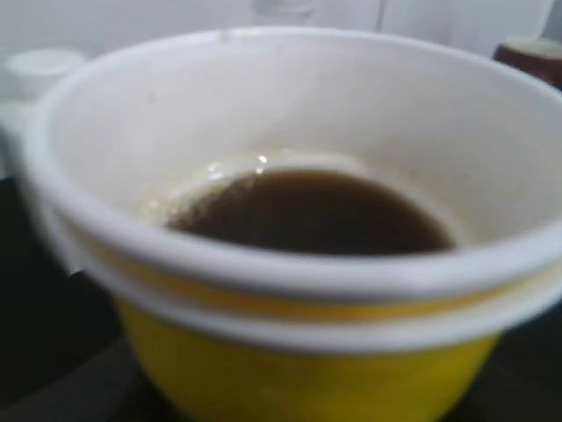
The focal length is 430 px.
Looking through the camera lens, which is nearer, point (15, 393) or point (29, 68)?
point (15, 393)

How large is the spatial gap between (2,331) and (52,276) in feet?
0.135

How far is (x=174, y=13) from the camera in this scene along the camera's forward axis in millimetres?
341

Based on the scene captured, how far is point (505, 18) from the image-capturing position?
1.754 ft

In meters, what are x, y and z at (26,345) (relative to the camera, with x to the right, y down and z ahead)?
(-0.131, 0.077, 0.225)

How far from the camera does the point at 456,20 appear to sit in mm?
490

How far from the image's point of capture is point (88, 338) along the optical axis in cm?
22.8

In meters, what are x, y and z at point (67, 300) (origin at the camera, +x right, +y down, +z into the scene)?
(-0.122, 0.059, 0.249)

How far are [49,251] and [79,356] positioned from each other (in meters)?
0.092

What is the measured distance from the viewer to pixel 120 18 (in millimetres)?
322

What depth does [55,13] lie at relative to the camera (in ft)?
0.987

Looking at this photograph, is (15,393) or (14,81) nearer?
(15,393)

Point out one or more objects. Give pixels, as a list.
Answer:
- yellow cup (299, 263)

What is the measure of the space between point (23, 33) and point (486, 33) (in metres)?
0.490

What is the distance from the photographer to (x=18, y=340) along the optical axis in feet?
0.747

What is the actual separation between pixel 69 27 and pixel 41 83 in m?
0.045

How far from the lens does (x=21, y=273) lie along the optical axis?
0.879 ft
